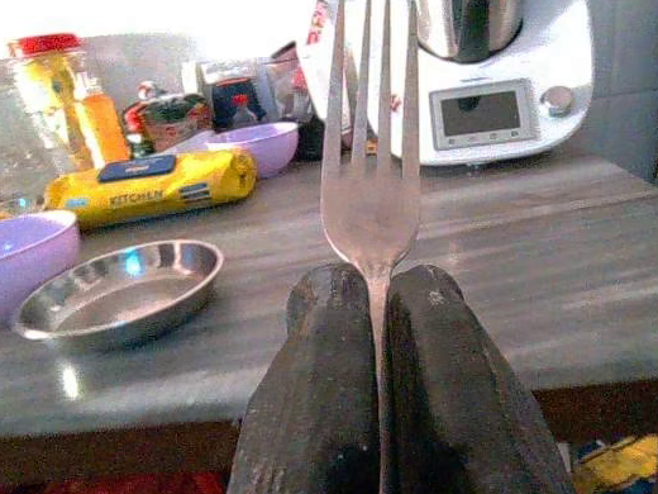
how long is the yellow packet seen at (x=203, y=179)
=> about 25.2 cm
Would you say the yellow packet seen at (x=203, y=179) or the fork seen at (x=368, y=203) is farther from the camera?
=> the yellow packet
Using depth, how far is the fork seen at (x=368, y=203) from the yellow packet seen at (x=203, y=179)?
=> about 51.8 cm
